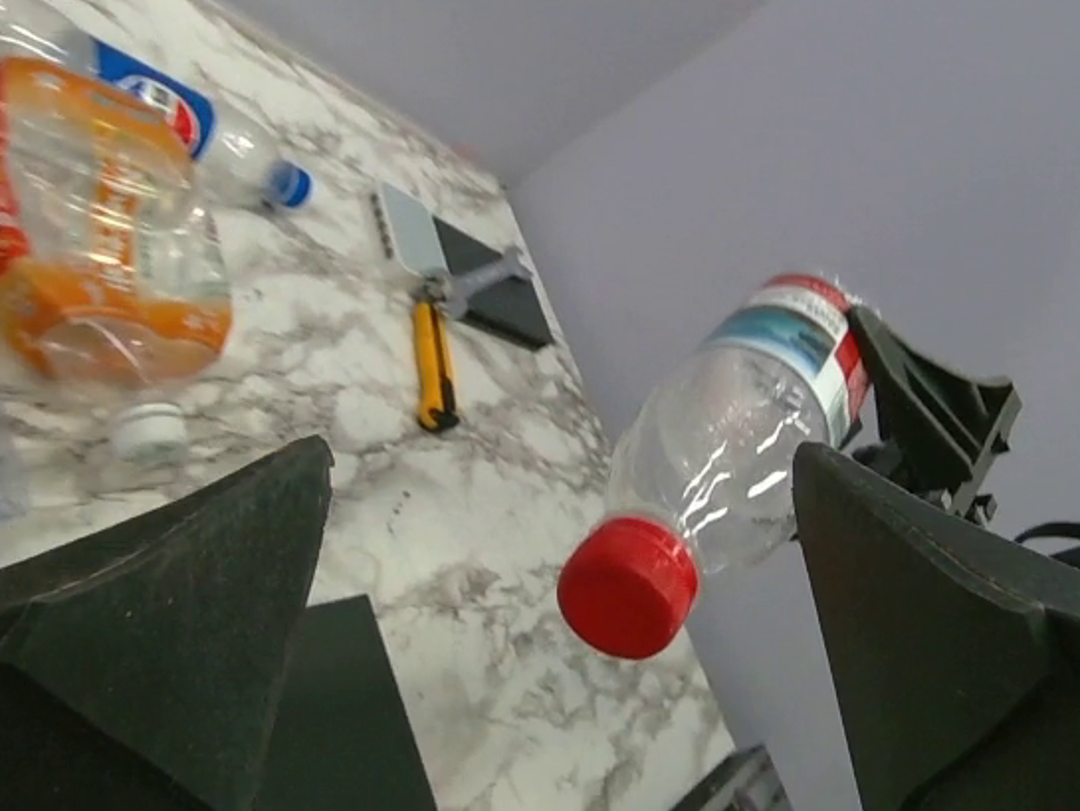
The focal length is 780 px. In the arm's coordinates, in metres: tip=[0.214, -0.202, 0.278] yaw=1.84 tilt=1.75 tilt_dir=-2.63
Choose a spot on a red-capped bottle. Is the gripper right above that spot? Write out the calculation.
Red-capped bottle: pixel (775, 379)
Where the gripper would land: left of the image
Error right in the image ≈ 0.076 m
Error up in the image ≈ 0.093 m
Image right, in the arm's axes = (cos(yaw), sin(yaw)) = (cos(1.84), sin(1.84)) = (-0.266, 0.964)
Image up, in the arm's axes = (-sin(yaw), cos(yaw)) = (-0.964, -0.266)
Move = error right × image right + error up × image up = 0.076 × (-0.266, 0.964) + 0.093 × (-0.964, -0.266) = (-0.110, 0.049) m
New position = tip + move = (0.214, -0.202) + (-0.110, 0.049) = (0.104, -0.153) m
Distance to move = √((-0.110)² + 0.049²) = 0.120 m
Lined up (within 0.02 m)? 0.120 ≥ 0.02, so no
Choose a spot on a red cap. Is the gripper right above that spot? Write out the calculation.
Red cap: pixel (631, 579)
Where the gripper would land: left of the image
Error right in the image ≈ 0.043 m
Error up in the image ≈ 0.007 m
Image right, in the arm's axes = (cos(yaw), sin(yaw)) = (cos(1.84), sin(1.84)) = (-0.266, 0.964)
Image up, in the arm's axes = (-sin(yaw), cos(yaw)) = (-0.964, -0.266)
Move = error right × image right + error up × image up = 0.043 × (-0.266, 0.964) + 0.007 × (-0.964, -0.266) = (-0.018, 0.040) m
New position = tip + move = (0.214, -0.202) + (-0.018, 0.040) = (0.196, -0.162) m
Distance to move = √((-0.018)² + 0.040²) = 0.044 m
Lined up (within 0.02 m)? 0.044 ≥ 0.02, so no
